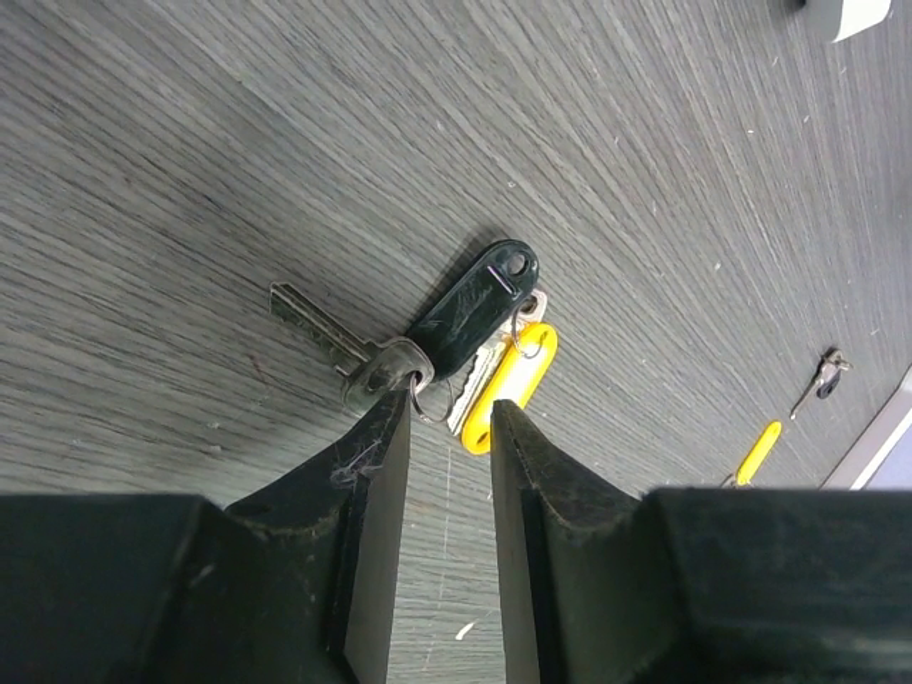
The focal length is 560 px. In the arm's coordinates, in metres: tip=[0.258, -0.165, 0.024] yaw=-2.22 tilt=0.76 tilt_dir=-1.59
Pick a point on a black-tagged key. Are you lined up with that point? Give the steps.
Black-tagged key: pixel (499, 281)
Going straight down, the gripper lands at: (426, 391)
Error right in the picture ≈ 0.023 m
Error up in the picture ≈ 0.029 m
Picture right, in the arm's axes = (cos(yaw), sin(yaw)) = (cos(-2.22), sin(-2.22)) = (-0.605, -0.797)
Picture up, in the arm's axes = (-sin(yaw), cos(yaw)) = (0.797, -0.605)
Move = error right × picture right + error up × picture up = 0.023 × (-0.605, -0.797) + 0.029 × (0.797, -0.605) = (0.009, -0.036) m
Goal = tip + move = (0.258, -0.165) + (0.009, -0.036) = (0.267, -0.201) m
Length of the move = √(0.009² + (-0.036)²) = 0.037 m
Lined up (within 0.02 m)? 0.037 ≥ 0.02, so no
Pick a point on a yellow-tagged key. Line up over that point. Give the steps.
Yellow-tagged key: pixel (517, 376)
Going straight down, the gripper lands at: (426, 391)
Error right in the picture ≈ 0.035 m
Error up in the picture ≈ -0.007 m, after correcting for the viewing angle (in raw pixels, the point is above the landing spot)
Picture right, in the arm's axes = (cos(yaw), sin(yaw)) = (cos(-2.22), sin(-2.22)) = (-0.605, -0.797)
Picture up, in the arm's axes = (-sin(yaw), cos(yaw)) = (0.797, -0.605)
Move = error right × picture right + error up × picture up = 0.035 × (-0.605, -0.797) + (-0.007) × (0.797, -0.605) = (-0.027, -0.024) m
Goal = tip + move = (0.258, -0.165) + (-0.027, -0.024) = (0.231, -0.189) m
Length of the move = √((-0.027)² + (-0.024)²) = 0.036 m
Lined up before moving (within 0.02 m)? 0.036 ≥ 0.02, so no
